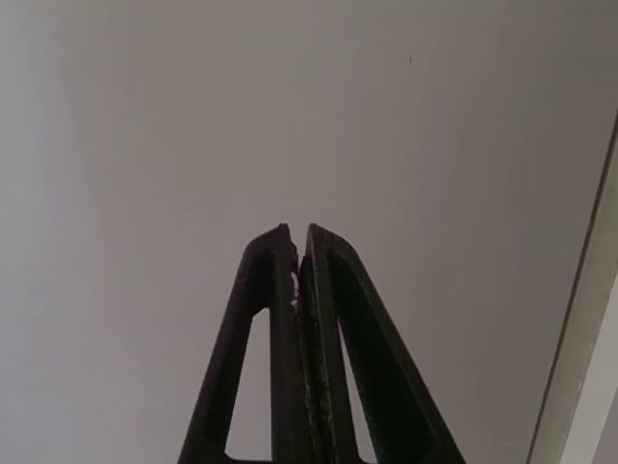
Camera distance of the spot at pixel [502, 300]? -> 62.0 cm
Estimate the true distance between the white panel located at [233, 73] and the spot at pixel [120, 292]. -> 20.0 cm
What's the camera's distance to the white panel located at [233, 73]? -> 48.8 cm
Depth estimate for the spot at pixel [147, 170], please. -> 51.4 cm
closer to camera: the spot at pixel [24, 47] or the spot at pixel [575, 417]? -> the spot at pixel [24, 47]
